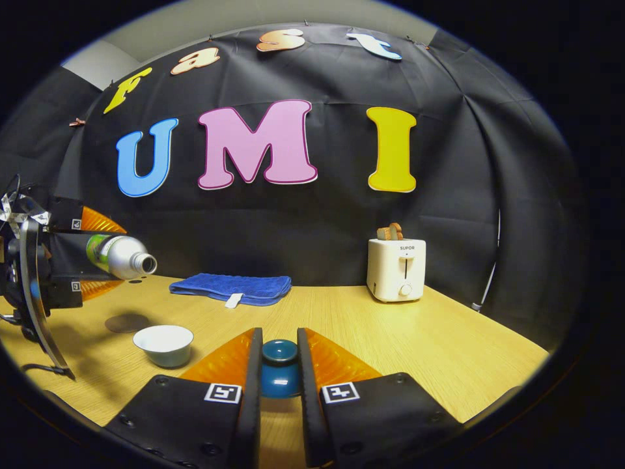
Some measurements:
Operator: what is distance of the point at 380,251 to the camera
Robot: Looks like 47.3 cm.
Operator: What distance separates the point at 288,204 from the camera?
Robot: That's 62.1 cm.
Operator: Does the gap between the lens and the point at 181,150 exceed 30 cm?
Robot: yes
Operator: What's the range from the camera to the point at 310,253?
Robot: 64.7 cm from the camera.
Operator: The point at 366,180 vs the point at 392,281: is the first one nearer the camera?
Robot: no
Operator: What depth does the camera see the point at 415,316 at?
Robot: That's 35.7 cm.
